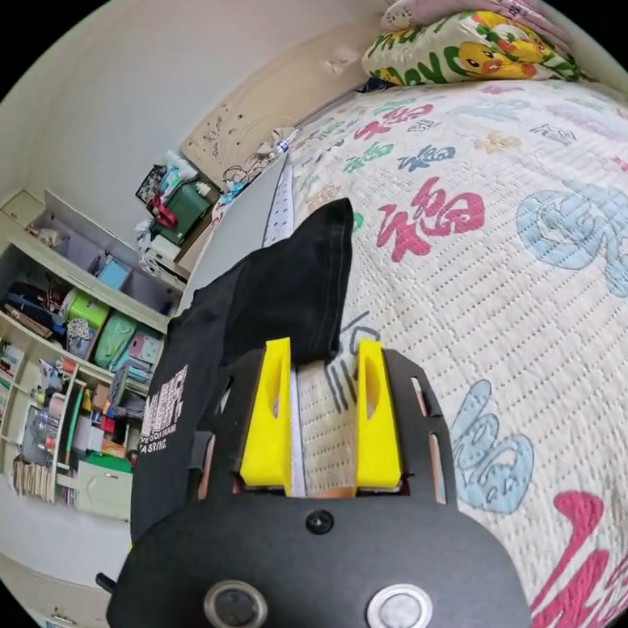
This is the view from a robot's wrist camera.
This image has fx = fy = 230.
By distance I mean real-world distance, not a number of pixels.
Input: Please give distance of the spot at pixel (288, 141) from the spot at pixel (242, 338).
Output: It's about 56.2 in.
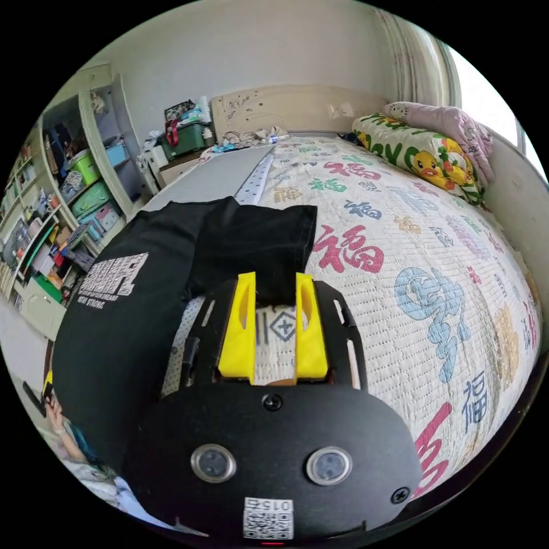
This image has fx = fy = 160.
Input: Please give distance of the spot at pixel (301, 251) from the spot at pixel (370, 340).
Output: It's about 6.0 in.
